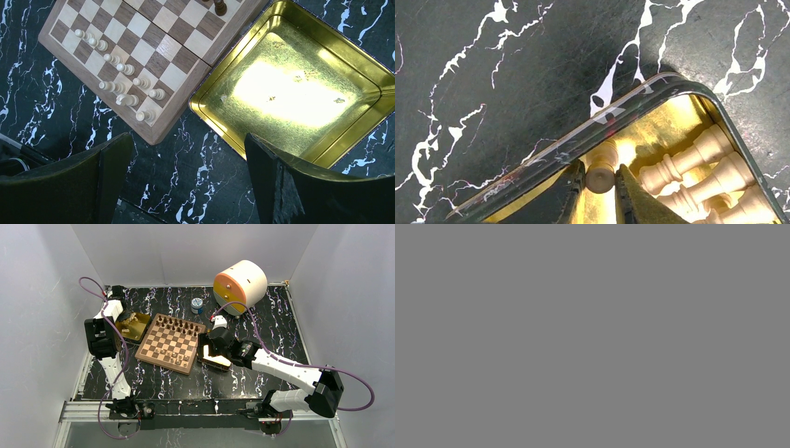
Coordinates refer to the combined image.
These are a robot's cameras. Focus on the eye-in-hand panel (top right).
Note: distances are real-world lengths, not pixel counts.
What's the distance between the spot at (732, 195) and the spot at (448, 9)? Roughly 163 millimetres.
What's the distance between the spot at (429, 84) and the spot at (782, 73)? Roughly 184 millimetres.
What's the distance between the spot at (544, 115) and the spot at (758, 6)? Roughly 120 millimetres.
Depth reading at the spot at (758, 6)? Roughly 150 millimetres.
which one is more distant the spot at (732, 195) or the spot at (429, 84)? The spot at (429, 84).
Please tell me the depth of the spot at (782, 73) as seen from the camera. Roughly 155 millimetres.
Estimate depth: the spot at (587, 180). Roughly 132 millimetres.
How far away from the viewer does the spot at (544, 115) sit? Roughly 172 millimetres.
